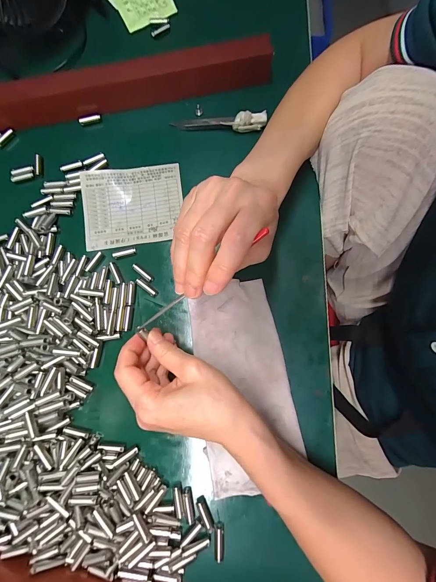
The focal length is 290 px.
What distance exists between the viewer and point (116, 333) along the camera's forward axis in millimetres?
286

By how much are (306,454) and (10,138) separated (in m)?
0.464

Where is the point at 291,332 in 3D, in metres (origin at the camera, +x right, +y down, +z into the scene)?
(0.073, 0.042, 0.286)

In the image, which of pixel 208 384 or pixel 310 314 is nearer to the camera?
pixel 208 384

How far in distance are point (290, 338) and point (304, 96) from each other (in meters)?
0.230

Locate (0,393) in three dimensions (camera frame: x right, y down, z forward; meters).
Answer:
(-0.205, 0.097, 0.271)

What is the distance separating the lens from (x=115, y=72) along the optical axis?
30.0cm

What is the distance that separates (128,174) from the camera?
1.049 feet

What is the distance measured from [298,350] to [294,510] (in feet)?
0.418

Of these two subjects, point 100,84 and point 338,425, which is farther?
point 338,425

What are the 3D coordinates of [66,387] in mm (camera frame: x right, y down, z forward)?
(-147, 93, 278)

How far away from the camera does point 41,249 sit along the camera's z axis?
301mm

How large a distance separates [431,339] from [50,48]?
1.687ft

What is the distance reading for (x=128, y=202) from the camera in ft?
1.040

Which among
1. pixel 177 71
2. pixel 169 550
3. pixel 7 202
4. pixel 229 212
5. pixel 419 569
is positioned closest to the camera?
pixel 229 212

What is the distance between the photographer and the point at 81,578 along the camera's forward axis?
0.801ft

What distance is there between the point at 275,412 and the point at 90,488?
0.176m

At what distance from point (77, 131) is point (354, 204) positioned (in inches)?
12.64

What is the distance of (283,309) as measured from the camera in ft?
0.951

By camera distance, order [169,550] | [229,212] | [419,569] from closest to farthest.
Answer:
[229,212] → [419,569] → [169,550]

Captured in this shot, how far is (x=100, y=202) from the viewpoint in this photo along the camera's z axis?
0.316 m

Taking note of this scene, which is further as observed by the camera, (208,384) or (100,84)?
(100,84)

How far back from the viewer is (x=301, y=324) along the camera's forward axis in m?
0.287
